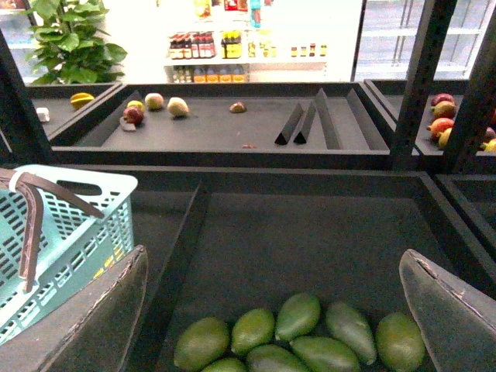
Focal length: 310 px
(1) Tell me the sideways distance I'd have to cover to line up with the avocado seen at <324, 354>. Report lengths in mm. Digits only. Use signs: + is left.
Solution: -100
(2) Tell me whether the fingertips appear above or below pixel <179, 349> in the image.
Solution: above
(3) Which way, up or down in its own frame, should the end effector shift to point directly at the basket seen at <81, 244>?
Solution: down
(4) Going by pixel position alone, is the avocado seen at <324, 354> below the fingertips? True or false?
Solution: true
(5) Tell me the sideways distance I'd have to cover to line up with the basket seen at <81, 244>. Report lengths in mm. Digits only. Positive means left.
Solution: +238
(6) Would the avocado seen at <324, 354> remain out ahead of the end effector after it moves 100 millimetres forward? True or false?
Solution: true
